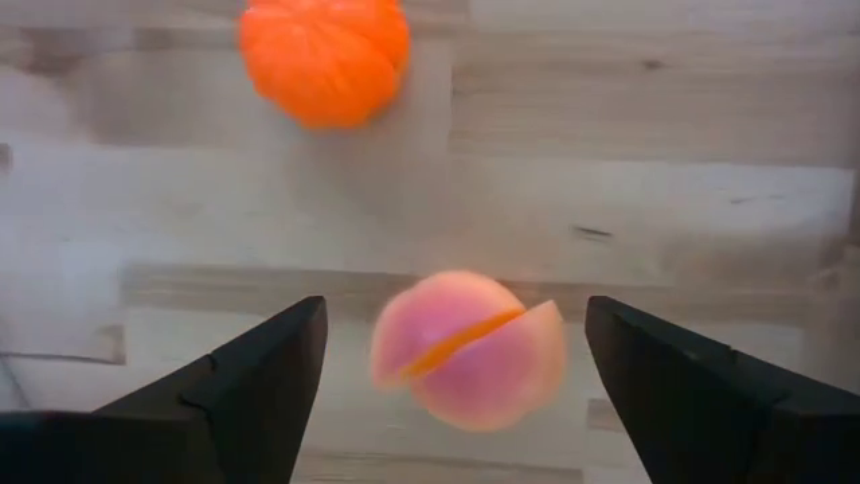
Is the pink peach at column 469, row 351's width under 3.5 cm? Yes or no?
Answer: No
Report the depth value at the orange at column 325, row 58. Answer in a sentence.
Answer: The estimated depth of the orange at column 325, row 58 from the camera is 12.2 cm.
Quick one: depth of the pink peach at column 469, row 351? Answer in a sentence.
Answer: The estimated depth of the pink peach at column 469, row 351 from the camera is 14.7 cm.
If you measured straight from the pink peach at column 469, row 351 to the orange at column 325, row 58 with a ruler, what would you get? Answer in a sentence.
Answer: The distance from the pink peach at column 469, row 351 to the orange at column 325, row 58 is 10.1 cm.
